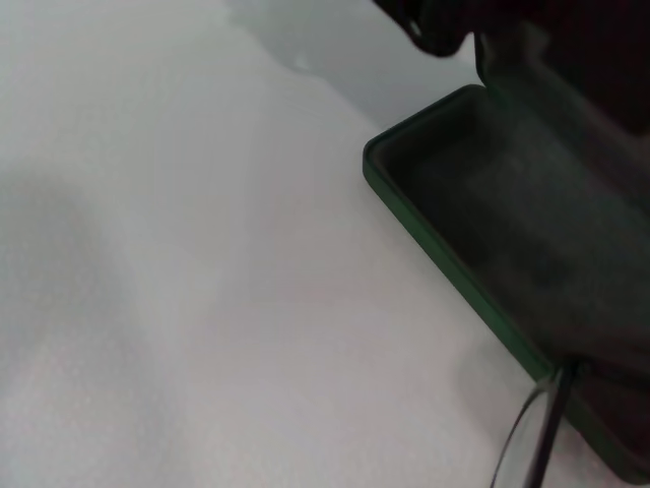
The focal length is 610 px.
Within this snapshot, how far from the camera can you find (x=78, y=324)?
0.224m

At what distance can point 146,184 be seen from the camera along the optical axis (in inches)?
9.86

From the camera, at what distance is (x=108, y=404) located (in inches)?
8.34

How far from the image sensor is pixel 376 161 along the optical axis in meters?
0.240

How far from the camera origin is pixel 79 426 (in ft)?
0.684

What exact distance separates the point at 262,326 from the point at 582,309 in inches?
4.42

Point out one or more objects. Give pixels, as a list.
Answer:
- glasses [543, 428]

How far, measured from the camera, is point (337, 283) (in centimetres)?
23.1

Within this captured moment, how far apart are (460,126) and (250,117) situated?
0.291ft

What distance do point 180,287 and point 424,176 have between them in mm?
102

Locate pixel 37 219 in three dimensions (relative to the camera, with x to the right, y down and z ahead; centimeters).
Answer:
(-11.6, -1.0, 24.3)

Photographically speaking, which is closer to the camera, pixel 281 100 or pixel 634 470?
pixel 634 470

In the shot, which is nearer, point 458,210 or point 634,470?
point 634,470

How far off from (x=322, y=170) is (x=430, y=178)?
0.148 feet

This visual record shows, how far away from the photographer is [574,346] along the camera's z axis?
20.8cm

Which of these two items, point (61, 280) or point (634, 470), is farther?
point (61, 280)

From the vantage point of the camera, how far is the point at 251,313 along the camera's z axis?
0.226 meters

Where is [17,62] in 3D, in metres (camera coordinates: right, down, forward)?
(-0.140, -0.082, 0.277)
